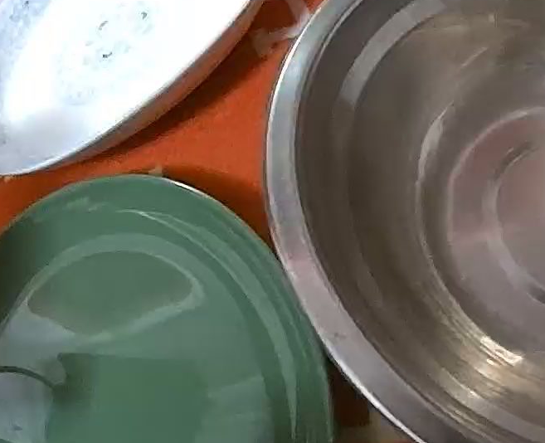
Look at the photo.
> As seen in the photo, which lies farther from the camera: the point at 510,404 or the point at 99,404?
the point at 99,404
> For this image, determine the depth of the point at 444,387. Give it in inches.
approximately 3.5 inches
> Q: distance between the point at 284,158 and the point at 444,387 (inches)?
approximately 2.3 inches
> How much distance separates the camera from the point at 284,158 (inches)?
approximately 4.3 inches
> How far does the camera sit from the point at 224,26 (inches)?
approximately 6.2 inches
